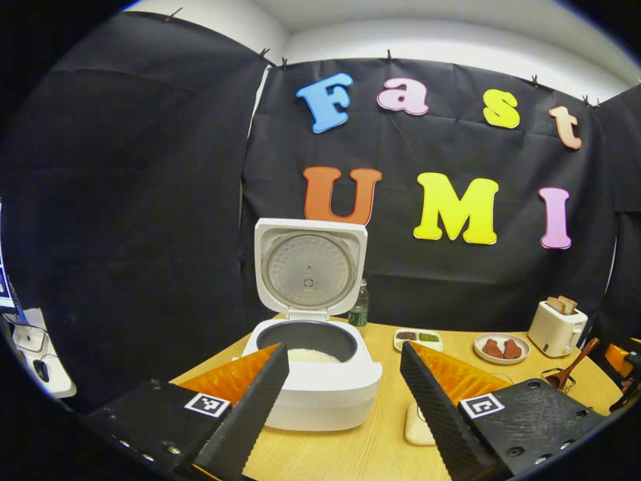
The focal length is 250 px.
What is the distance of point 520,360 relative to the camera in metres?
0.439

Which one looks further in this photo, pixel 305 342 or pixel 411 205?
pixel 411 205

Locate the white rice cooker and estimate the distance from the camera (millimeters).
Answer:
(318, 379), 279 millimeters

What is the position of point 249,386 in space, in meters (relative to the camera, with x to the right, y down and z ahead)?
(-0.035, 0.075, 0.089)

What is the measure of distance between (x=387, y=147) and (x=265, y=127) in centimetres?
56.6

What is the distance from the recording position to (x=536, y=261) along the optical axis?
2.209 feet

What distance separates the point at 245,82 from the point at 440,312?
1415 mm

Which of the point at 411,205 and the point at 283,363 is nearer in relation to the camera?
the point at 283,363

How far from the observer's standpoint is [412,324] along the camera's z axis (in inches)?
34.81

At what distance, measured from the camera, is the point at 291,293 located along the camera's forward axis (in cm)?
53.2

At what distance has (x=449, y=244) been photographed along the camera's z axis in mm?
831

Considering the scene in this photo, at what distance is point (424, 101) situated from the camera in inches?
31.51

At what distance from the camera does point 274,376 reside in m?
0.113

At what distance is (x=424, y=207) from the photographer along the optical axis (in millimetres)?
850

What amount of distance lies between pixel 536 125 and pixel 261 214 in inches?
51.54

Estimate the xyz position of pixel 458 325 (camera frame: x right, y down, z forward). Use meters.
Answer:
(0.550, 0.398, 0.820)

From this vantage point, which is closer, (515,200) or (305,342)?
(305,342)

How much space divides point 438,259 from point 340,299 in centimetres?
51.3
